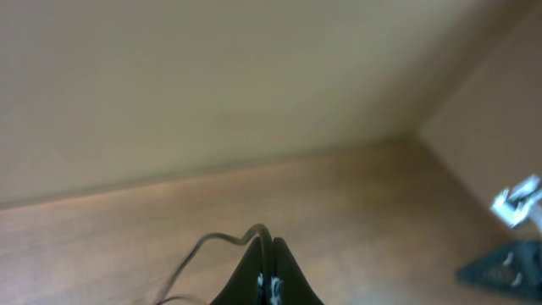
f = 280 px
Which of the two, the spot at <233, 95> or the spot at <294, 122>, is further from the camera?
spot at <294, 122>

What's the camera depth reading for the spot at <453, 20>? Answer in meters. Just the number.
0.65

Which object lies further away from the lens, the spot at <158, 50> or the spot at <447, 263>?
spot at <447, 263>

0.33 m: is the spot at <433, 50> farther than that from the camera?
Yes.

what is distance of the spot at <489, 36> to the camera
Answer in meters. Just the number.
0.75

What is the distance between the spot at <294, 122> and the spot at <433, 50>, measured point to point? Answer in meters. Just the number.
0.41

